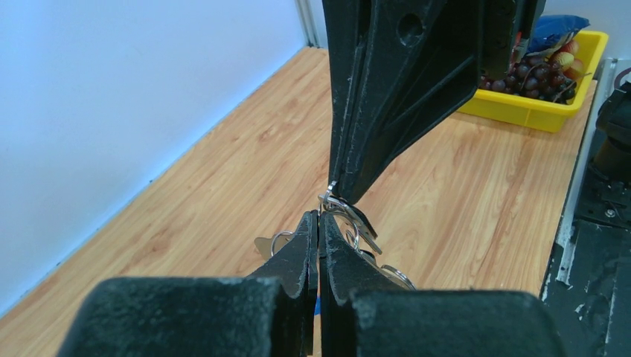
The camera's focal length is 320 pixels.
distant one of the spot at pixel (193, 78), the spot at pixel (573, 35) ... The spot at pixel (193, 78)
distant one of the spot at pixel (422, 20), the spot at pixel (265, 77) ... The spot at pixel (265, 77)
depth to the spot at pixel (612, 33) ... 0.601m
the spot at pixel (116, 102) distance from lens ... 0.612m
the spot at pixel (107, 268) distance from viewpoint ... 0.560m
